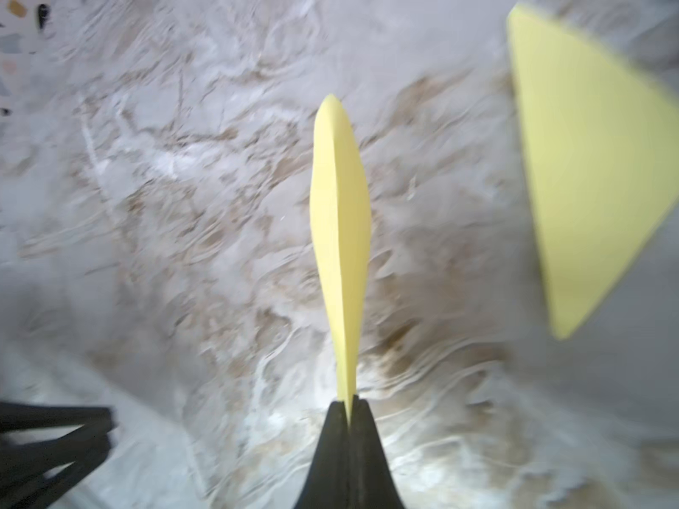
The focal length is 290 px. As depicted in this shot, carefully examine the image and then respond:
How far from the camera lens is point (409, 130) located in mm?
220

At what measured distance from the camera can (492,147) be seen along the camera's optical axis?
196 millimetres

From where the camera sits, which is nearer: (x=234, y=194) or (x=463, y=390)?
(x=463, y=390)

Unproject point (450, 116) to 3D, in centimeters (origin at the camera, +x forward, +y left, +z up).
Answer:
(21.1, -8.3, 9.7)

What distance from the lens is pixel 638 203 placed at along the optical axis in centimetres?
15.9

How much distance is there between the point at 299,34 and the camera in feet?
0.907

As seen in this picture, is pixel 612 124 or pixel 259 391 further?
pixel 259 391

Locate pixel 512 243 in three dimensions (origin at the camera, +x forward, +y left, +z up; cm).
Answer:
(18.2, -11.3, 0.7)

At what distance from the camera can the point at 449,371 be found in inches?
7.16

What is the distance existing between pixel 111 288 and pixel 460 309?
337 millimetres

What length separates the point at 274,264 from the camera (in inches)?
9.49

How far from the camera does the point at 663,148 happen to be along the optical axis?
0.160m

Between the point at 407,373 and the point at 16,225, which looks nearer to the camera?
the point at 407,373

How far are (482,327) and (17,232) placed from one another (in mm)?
549

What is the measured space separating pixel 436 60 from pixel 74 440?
34.1cm

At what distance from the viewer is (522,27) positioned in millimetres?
188

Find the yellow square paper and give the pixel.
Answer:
[340,221]

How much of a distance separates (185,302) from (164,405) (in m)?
0.084
